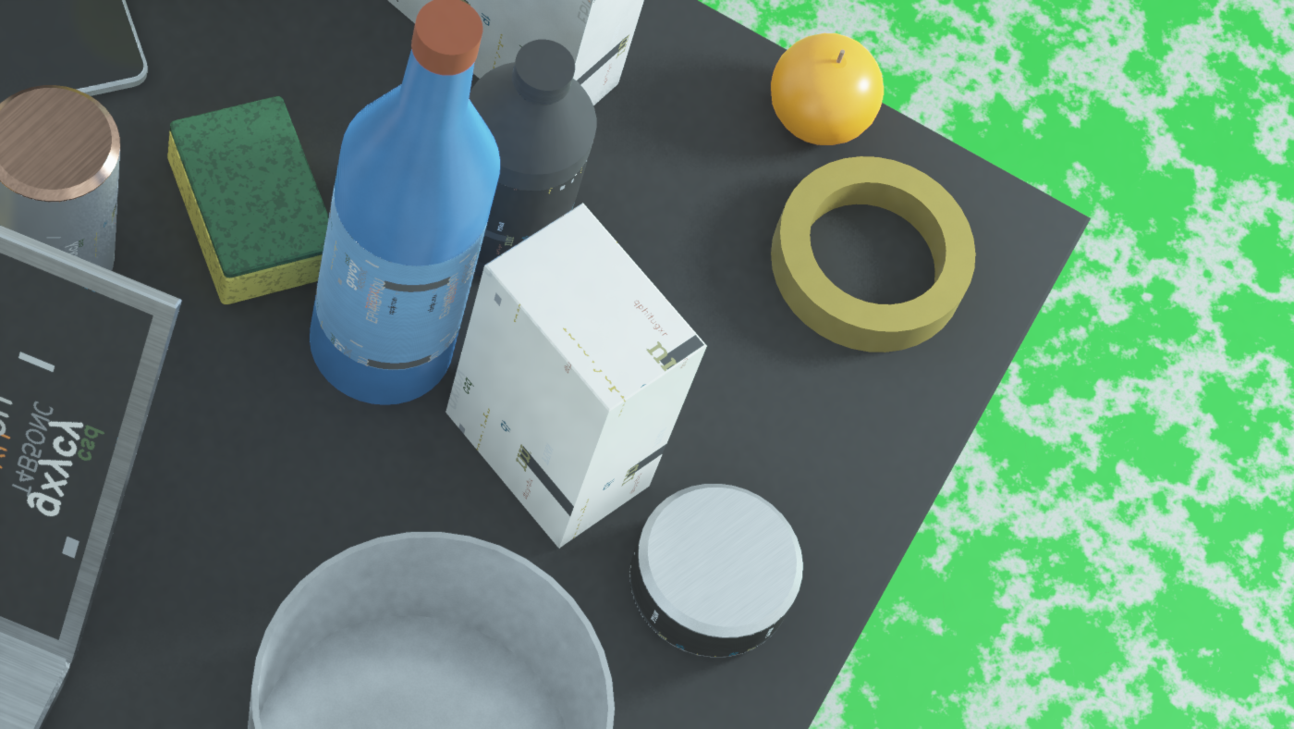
Taking depth into account, the bottle seen at x=533, y=142 and point x=406, y=47 are 0.6 feet apart.
Seen from the camera, the bottle seen at x=533, y=142 lies at a depth of 5.2 feet.
The camera sees point x=1094, y=705 at a depth of 7.7 feet.
